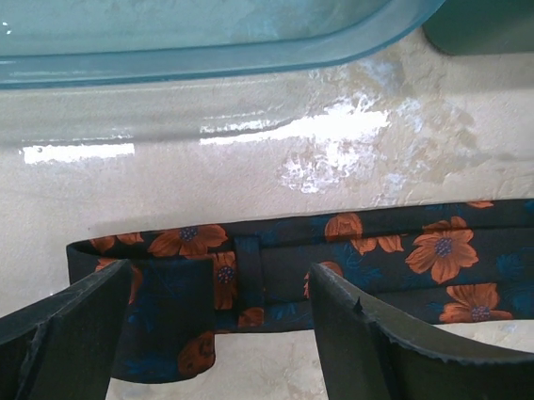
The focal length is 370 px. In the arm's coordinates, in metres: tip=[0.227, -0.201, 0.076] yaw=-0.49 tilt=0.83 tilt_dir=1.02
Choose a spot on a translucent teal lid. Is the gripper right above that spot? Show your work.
Translucent teal lid: pixel (1, 35)
Spot straight below the gripper: (216, 255)
Gap right in the picture ≈ -0.116 m
Gap up in the picture ≈ 0.118 m
Picture right, in the arm's axes = (cos(yaw), sin(yaw)) = (cos(-0.49), sin(-0.49)) = (0.882, -0.471)
Picture up, in the arm's axes = (-sin(yaw), cos(yaw)) = (0.471, 0.882)
Move = gap right * picture right + gap up * picture up = -0.116 * (0.882, -0.471) + 0.118 * (0.471, 0.882) = (-0.047, 0.159) m
Target = tip + move = (0.227, -0.201) + (-0.047, 0.159) = (0.180, -0.042) m
Length of the move = sqrt((-0.047)^2 + 0.159^2) = 0.166 m
Lined up (within 0.02 m)? 0.166 >= 0.02, so no
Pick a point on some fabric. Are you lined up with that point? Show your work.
Fabric: pixel (446, 263)
Spot straight below the gripper: (216, 255)
Gap right in the picture ≈ 0.133 m
Gap up in the picture ≈ -0.006 m
Picture right, in the arm's axes = (cos(yaw), sin(yaw)) = (cos(-0.49), sin(-0.49)) = (0.882, -0.471)
Picture up, in the arm's axes = (-sin(yaw), cos(yaw)) = (0.471, 0.882)
Move = gap right * picture right + gap up * picture up = 0.133 * (0.882, -0.471) + (-0.006) * (0.471, 0.882) = (0.114, -0.068) m
Target = tip + move = (0.227, -0.201) + (0.114, -0.068) = (0.341, -0.269) m
Length of the move = sqrt(0.114^2 + (-0.068)^2) = 0.133 m
Lined up (within 0.02 m)? 0.133 >= 0.02, so no
